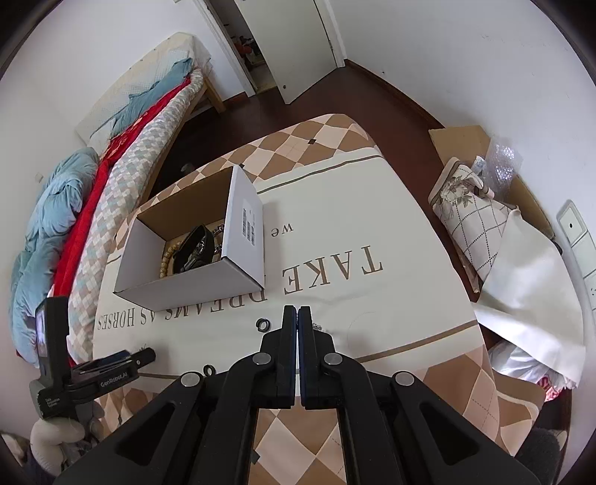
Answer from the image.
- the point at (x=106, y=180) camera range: 23.2 inches
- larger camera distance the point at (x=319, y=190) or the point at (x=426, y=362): The point at (x=319, y=190)
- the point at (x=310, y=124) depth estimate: 13.9 inches
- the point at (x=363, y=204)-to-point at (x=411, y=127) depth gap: 26.5 inches
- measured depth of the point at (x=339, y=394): 2.5 inches
